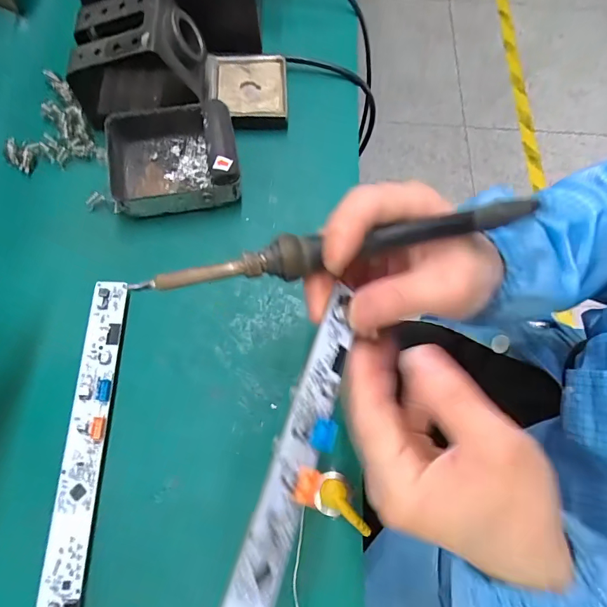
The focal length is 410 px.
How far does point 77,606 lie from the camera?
0.725 feet

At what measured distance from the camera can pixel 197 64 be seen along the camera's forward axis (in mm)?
308

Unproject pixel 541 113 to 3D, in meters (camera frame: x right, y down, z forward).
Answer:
(0.741, -0.589, 1.281)

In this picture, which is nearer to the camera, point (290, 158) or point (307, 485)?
point (307, 485)

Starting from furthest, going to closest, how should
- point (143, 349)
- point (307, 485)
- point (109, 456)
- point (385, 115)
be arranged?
point (385, 115), point (143, 349), point (109, 456), point (307, 485)

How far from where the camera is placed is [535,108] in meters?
1.273

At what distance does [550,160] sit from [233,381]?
54.53 inches

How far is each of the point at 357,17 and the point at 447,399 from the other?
1.279 ft

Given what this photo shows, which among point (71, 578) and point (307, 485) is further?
point (71, 578)

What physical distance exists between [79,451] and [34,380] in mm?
73

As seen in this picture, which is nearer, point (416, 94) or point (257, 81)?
point (257, 81)

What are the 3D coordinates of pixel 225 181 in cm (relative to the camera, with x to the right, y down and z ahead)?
(-5.7, -8.8, 29.8)

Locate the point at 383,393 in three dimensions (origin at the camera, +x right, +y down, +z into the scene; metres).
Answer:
(0.039, 0.044, 0.199)

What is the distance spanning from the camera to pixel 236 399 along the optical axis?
0.275 metres

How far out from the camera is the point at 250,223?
320mm

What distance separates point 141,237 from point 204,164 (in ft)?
0.251

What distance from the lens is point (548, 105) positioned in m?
1.278

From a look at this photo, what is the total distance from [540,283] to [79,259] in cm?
32.0

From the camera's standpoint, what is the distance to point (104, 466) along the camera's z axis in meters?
0.248

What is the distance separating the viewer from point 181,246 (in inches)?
12.53

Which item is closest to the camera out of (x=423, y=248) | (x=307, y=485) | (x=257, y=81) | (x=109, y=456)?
(x=307, y=485)

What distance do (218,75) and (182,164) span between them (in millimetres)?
90

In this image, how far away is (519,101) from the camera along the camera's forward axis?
1384mm
